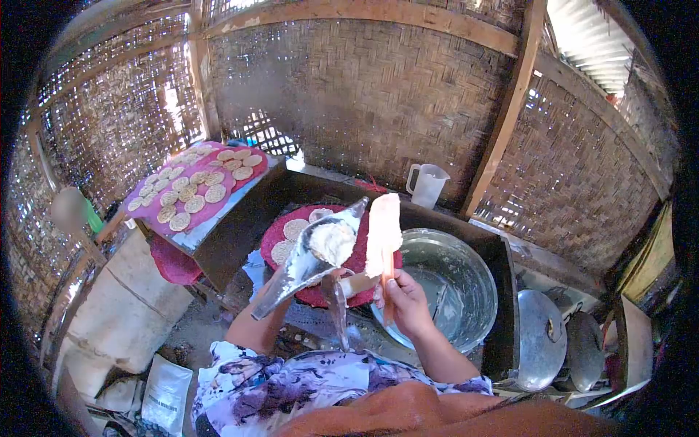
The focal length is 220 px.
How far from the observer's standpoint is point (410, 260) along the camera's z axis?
32.11 inches

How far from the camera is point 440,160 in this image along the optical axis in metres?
0.813

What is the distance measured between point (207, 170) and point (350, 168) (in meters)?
0.632

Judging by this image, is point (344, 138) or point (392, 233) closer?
point (392, 233)

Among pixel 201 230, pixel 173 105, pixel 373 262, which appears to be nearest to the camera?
pixel 373 262

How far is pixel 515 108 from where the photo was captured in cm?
47.7

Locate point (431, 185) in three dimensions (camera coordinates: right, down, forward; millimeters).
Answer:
(321, -136, 834)

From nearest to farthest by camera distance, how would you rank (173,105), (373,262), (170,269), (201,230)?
(373,262)
(201,230)
(170,269)
(173,105)

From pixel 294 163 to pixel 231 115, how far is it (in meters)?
0.535

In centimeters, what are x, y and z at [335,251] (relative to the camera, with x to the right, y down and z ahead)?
(-1.9, 4.1, 28.8)

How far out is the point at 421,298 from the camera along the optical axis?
0.309 metres

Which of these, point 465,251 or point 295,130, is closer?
point 465,251

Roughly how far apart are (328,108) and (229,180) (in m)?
0.488

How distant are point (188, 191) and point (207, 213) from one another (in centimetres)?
16.1

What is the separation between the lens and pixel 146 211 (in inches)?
22.09

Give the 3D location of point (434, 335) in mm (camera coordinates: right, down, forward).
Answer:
(135, 184, 303)

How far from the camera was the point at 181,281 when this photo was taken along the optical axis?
2.310 ft

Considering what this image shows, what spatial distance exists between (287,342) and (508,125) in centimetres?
95.2

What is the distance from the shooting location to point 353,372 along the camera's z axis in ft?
0.953

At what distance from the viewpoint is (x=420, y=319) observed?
301 millimetres

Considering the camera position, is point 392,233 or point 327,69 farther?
point 327,69

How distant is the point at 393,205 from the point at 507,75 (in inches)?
26.13

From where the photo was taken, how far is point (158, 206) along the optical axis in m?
0.577
